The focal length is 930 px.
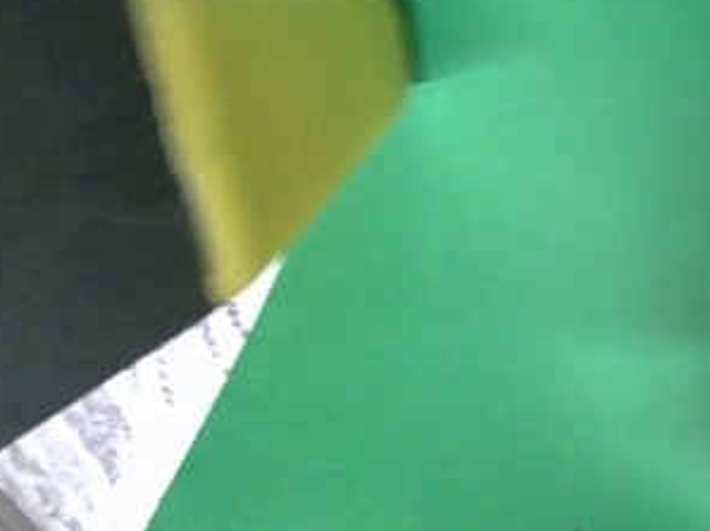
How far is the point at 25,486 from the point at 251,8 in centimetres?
42.5

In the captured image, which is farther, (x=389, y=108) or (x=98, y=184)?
(x=389, y=108)

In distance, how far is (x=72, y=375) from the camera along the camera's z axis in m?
0.104

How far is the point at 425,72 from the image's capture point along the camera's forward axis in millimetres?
121

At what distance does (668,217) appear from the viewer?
97mm

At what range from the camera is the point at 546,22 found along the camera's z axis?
0.333 feet

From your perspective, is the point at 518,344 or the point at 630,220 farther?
the point at 518,344

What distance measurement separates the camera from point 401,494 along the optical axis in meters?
0.145

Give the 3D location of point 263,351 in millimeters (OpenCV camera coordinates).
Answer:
(-15, 14, 160)

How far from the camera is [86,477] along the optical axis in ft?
1.182

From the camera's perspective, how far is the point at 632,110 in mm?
96

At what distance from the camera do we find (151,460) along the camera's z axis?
286mm

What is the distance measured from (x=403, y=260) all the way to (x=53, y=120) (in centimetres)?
5.8

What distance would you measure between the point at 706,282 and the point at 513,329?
0.033m

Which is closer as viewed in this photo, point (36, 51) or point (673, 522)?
point (36, 51)

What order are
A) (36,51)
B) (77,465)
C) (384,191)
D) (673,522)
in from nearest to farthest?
1. (36,51)
2. (673,522)
3. (384,191)
4. (77,465)

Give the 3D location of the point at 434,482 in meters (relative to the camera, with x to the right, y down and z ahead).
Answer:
(0.012, 0.033, 0.142)

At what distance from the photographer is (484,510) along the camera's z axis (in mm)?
137

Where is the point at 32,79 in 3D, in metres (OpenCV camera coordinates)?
(-0.029, -0.017, 0.089)

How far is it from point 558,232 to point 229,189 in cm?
4.0

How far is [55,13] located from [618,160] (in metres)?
0.058

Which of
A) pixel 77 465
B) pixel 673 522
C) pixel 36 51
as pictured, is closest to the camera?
pixel 36 51
